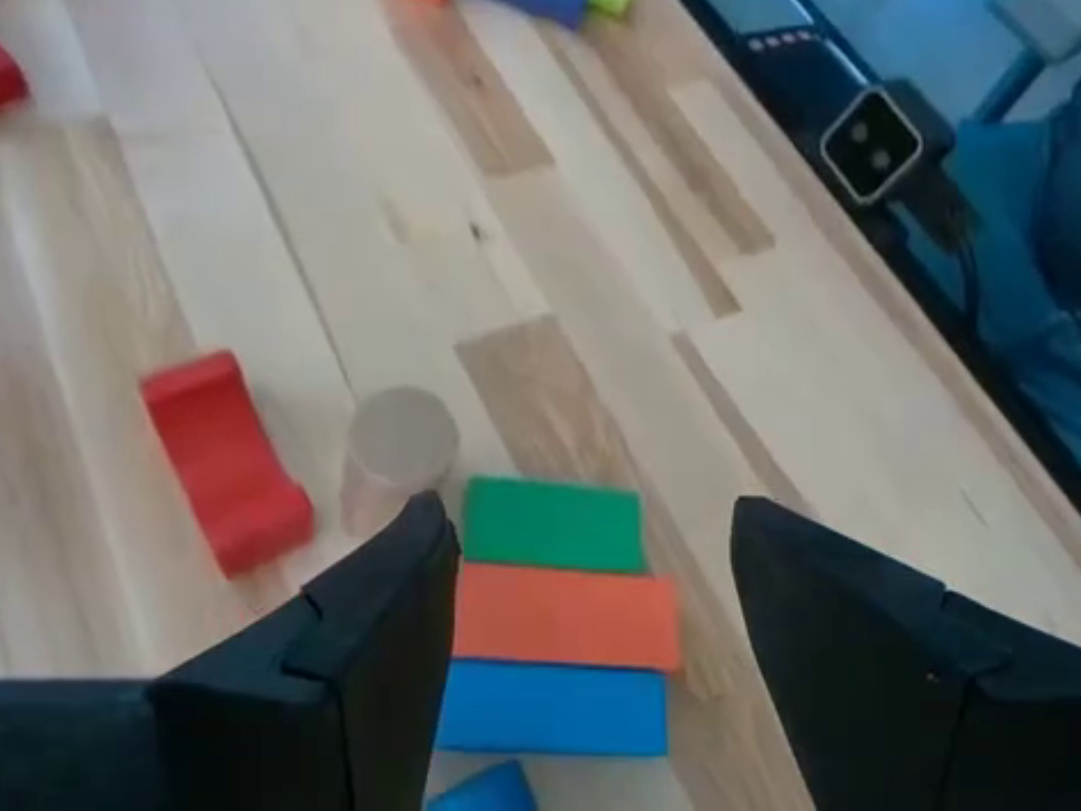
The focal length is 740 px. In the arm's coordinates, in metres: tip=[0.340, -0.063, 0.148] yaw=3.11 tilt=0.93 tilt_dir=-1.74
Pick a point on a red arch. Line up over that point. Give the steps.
Red arch: at (222, 455)
Going straight down, the gripper lands at: (482, 704)
Gap right in the picture: about -0.086 m
Gap up in the picture: about 0.069 m
Picture right, in the arm's axes = (cos(yaw), sin(yaw)) = (cos(3.11), sin(3.11)) = (-1.000, 0.032)
Picture up, in the arm's axes = (-sin(yaw), cos(yaw)) = (-0.032, -1.000)
Move = gap right * picture right + gap up * picture up = -0.086 * (-1.000, 0.032) + 0.069 * (-0.032, -1.000) = (0.084, -0.072) m
Goal = tip + move = (0.340, -0.063) + (0.084, -0.072) = (0.424, -0.135) m
Length of the move = sqrt(0.084^2 + (-0.072)^2) = 0.111 m
Already lined up (within 0.02 m)? 0.111 >= 0.02, so no
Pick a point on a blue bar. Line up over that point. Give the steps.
Blue bar: at (554, 707)
Going straight down, the gripper lands at: (482, 704)
Gap right in the picture: about 0.022 m
Gap up in the picture: about 0.000 m
Picture right, in the arm's axes = (cos(yaw), sin(yaw)) = (cos(3.11), sin(3.11)) = (-1.000, 0.032)
Picture up, in the arm's axes = (-sin(yaw), cos(yaw)) = (-0.032, -1.000)
Move = gap right * picture right + gap up * picture up = 0.022 * (-1.000, 0.032) + 0.000 * (-0.032, -1.000) = (-0.022, 0.001) m
Goal = tip + move = (0.340, -0.063) + (-0.022, 0.001) = (0.318, -0.062) m
Length of the move = sqrt((-0.022)^2 + 0.001^2) = 0.022 m
Already lined up (within 0.02 m)? 0.022 >= 0.02, so no
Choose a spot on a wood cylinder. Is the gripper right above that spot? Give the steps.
Wood cylinder: at (398, 453)
Going straight down, the gripper lands at: (482, 704)
Gap right in the picture: about -0.031 m
Gap up in the picture: about 0.052 m
Picture right, in the arm's axes = (cos(yaw), sin(yaw)) = (cos(3.11), sin(3.11)) = (-1.000, 0.032)
Picture up, in the arm's axes = (-sin(yaw), cos(yaw)) = (-0.032, -1.000)
Move = gap right * picture right + gap up * picture up = -0.031 * (-1.000, 0.032) + 0.052 * (-0.032, -1.000) = (0.029, -0.053) m
Goal = tip + move = (0.340, -0.063) + (0.029, -0.053) = (0.369, -0.116) m
Length of the move = sqrt(0.029^2 + (-0.053)^2) = 0.060 m
Lined up (within 0.02 m)? 0.060 >= 0.02, so no
